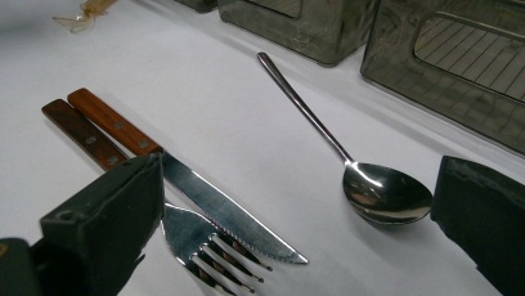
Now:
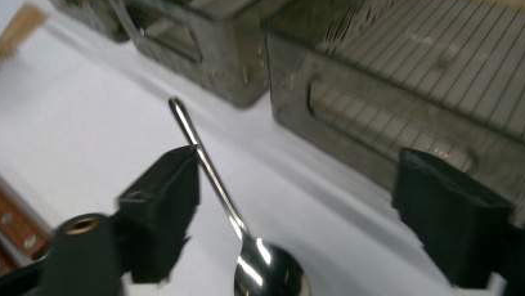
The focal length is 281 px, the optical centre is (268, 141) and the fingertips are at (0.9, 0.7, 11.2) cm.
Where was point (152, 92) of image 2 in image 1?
[238, 48]
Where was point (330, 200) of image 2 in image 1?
[423, 138]
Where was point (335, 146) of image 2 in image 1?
[430, 90]
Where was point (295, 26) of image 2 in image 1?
out of view
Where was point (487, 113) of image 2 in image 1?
out of view
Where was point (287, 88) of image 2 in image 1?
[393, 32]
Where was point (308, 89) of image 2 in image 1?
[419, 27]
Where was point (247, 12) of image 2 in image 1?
out of view
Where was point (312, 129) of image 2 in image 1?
[407, 75]
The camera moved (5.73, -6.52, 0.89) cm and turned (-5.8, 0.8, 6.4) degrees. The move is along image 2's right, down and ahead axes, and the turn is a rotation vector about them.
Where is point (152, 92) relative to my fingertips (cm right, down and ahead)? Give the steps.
In image 1: (238, 48)
Lens distortion: small
Corrected for the turn = (238, 48) rotated by (5.8, -0.8, -6.4) degrees = (221, 19)
Disparity in y = 19 − 92 = -73 px
Pixels from centre = 19 − 141 = -122 px
Depth = (focal length × move down − pixels from centre × move ahead) / disparity = (281 × (-6.52) − (-122) × 0.89) / (-73) = (-1832.12 − (-108.58)) / (-73) = -1723.54 / (-73) = 23.6 cm
Right of the camera = (x − centre x) × depth / focal length = (152 − 268) × 23.6 / 281 = -9.7 cm
Down from the camera = (y − centre y) × depth / focal length = (92 − 141) × 23.6 / 281 = -4.1 cm
From the fingertips = (right, down, depth) − fingertips = (-9.7, -4.1, 23.6) − (0.9, 0.7, 11.2) = (-10.6, -4.8, 12.4) cm
Is that point where the fingertips would close? no
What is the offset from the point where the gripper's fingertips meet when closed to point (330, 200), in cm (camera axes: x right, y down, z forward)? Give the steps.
In image 1: (423, 138)
Lens distortion: small
Corrected for the turn = (423, 138) rotated by (5.8, -0.8, -6.4) degrees = (416, 92)
Disparity in y = 92 − 200 = -108 px
Pixels from centre = 92 − 141 = -49 px
Depth = (focal length × move down − pixels from centre × move ahead) / disparity = (281 × (-6.52) − (-49) × 0.89) / (-108) = (-1832.12 − (-43.61)) / (-108) = -1788.51 / (-108) = 16.6 cm
Right of the camera = (x − centre x) × depth / focal length = (330 − 268) × 16.6 / 281 = 3.7 cm
Down from the camera = (y − centre y) × depth / focal length = (200 − 141) × 16.6 / 281 = 3.5 cm
From the fingertips = (right, down, depth) − fingertips = (3.7, 3.5, 16.6) − (0.9, 0.7, 11.2) = (2.8, 2.8, 5.4) cm
Is that point where the fingertips would close? no
